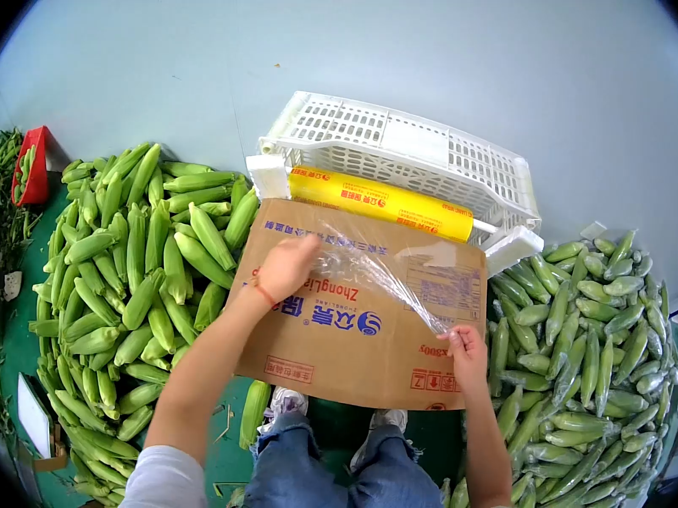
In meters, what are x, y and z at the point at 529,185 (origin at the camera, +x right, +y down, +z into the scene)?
(0.376, -0.138, 0.406)

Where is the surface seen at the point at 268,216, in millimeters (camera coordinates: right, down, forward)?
(-138, -73, 498)

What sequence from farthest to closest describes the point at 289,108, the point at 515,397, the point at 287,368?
the point at 515,397 > the point at 289,108 > the point at 287,368

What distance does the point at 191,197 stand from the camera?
67.4cm

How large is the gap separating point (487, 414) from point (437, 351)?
15.1 cm

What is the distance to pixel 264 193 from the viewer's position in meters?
0.494

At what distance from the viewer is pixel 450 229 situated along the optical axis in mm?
530

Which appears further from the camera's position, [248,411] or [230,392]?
[230,392]

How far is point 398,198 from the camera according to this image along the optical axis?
1.754ft

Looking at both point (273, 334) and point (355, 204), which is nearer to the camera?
point (273, 334)

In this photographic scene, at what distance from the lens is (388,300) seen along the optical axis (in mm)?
448

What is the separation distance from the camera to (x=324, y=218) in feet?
1.646

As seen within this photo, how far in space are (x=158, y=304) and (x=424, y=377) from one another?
61.4 cm

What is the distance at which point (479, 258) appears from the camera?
508 mm

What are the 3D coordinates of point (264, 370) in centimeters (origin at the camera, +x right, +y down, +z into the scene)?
(-11.8, 18.5, 37.3)

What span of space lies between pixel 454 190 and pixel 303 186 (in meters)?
0.349

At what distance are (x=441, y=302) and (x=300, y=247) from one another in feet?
0.922

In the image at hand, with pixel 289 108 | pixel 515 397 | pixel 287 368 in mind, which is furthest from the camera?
pixel 515 397

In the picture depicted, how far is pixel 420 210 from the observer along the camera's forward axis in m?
0.532

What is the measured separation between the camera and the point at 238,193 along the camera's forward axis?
0.723 m

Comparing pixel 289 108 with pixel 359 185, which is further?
pixel 359 185

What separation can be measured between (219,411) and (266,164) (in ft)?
2.075

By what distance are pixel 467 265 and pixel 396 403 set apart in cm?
31.0
